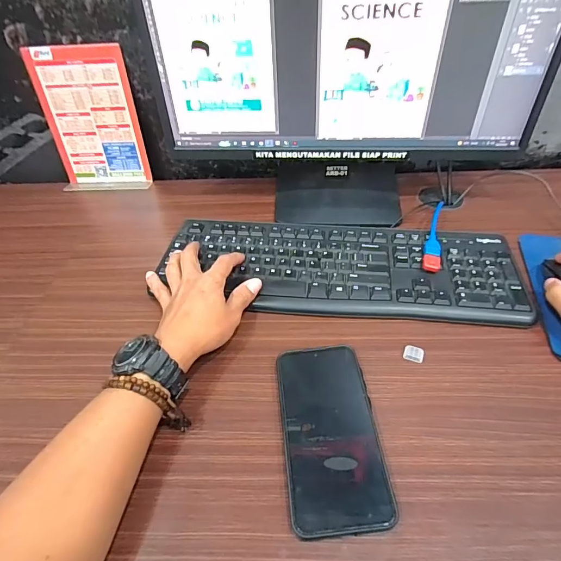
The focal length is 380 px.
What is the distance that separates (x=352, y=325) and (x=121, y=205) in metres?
0.441

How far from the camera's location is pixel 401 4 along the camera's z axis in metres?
0.429

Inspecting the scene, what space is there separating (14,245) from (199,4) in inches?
16.15

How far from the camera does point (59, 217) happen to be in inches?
24.05

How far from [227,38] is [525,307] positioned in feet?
1.522

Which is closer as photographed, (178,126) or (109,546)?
(109,546)

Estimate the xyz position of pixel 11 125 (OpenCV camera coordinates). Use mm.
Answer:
(-462, -266, 657)

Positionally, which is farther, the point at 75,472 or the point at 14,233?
the point at 14,233

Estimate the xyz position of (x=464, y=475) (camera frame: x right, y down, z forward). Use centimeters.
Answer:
(14.9, 15.8, 30.9)

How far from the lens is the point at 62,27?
555 millimetres

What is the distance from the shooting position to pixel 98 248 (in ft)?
1.790

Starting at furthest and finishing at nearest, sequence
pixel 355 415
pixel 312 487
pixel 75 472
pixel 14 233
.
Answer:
pixel 14 233 → pixel 355 415 → pixel 312 487 → pixel 75 472

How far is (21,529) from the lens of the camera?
23.2 cm

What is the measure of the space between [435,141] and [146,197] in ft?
1.513

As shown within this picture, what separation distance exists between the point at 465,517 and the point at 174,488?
0.744ft

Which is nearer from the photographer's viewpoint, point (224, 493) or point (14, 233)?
point (224, 493)

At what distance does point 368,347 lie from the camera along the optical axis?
40.1 cm

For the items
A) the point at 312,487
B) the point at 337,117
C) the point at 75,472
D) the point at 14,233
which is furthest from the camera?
the point at 14,233

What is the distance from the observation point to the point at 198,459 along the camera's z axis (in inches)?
12.97

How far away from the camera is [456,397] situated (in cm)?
35.9

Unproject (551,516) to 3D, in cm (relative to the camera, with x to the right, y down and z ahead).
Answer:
(20.3, 17.7, 28.6)

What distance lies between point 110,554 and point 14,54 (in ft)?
2.228

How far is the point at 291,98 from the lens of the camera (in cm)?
50.5
